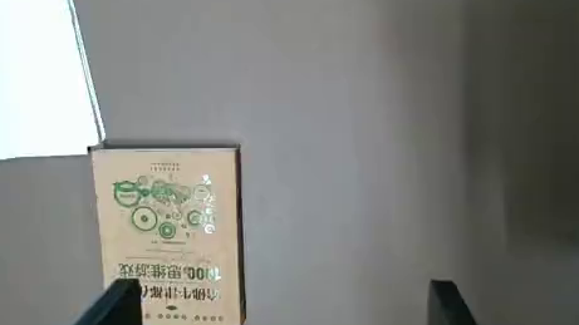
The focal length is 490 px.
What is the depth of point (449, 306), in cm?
12.0
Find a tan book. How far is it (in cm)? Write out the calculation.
Location: (167, 203)
Opposite edges: (100, 243), (240, 237)
Size in pixels = √((240 − 100)² + (243 − 237)²) = 140 px
True size ≈ 17.6 cm
Distance = focal length × true size ÷ size in pixels = 490 × 17.6 ÷ 140 = 61.6 cm
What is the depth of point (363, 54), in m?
0.562
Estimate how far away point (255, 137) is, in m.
0.583
